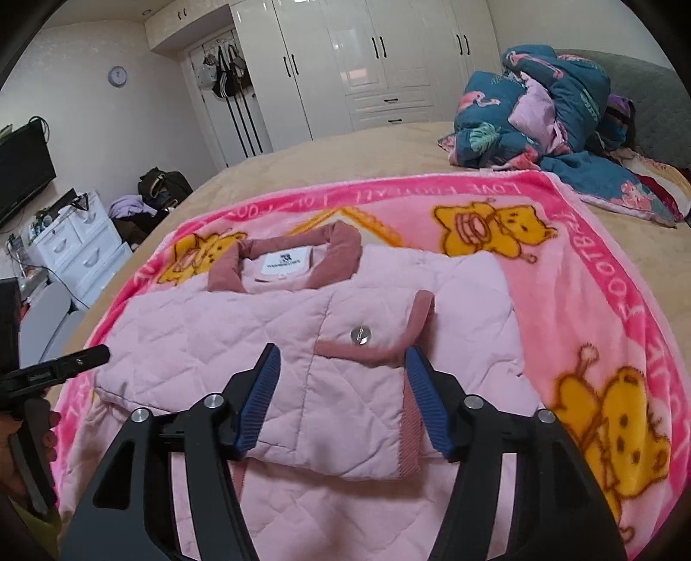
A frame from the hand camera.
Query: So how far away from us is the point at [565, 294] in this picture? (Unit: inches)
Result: About 9.5 inches.
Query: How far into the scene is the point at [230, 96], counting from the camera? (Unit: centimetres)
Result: About 230.6 centimetres.
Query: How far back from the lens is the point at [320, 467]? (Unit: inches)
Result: About 5.3 inches.
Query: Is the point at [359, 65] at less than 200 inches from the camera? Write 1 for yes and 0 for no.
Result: 1
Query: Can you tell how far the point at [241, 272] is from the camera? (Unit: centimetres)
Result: About 39.5 centimetres.
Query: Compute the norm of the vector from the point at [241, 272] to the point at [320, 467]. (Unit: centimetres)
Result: About 32.5 centimetres.
